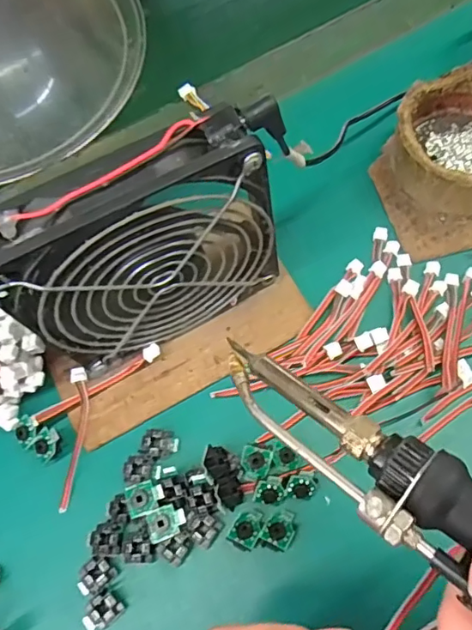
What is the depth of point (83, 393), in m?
0.27
